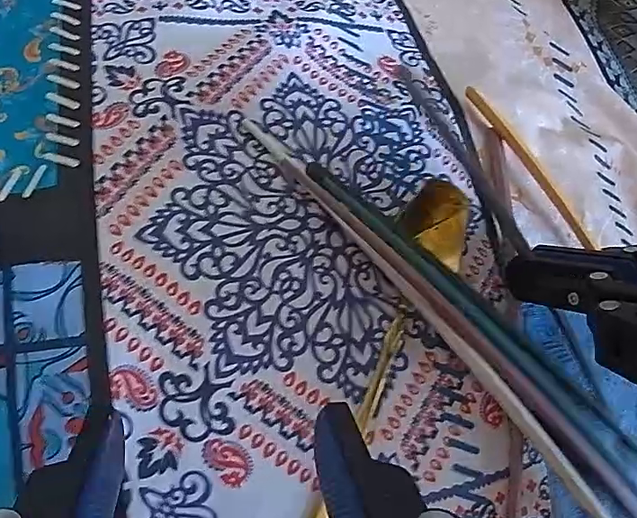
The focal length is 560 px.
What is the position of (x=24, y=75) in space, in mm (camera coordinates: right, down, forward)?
(-121, -80, 201)

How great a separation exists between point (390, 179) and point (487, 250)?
2.11 inches

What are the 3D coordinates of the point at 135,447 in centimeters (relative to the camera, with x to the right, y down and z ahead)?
(-5.7, 6.1, 16.3)

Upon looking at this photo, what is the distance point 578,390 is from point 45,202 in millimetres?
231

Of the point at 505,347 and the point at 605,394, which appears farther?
the point at 605,394

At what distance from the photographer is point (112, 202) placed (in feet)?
0.63

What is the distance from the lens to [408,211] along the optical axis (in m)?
0.22

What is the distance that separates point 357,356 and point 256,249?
5.4 centimetres

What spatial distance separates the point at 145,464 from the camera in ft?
0.53

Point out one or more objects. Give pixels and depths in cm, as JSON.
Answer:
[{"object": "gold spoon", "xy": [432, 218], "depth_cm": 21.8}]

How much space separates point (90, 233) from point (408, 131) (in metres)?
0.15

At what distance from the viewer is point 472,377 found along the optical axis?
213 mm

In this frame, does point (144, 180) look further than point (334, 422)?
Yes

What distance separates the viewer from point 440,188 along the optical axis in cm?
21.9

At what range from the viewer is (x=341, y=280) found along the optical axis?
21.0 cm

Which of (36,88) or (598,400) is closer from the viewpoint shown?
(36,88)

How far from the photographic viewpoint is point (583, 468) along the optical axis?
197 millimetres

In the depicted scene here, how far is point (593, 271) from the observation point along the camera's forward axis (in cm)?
18.8
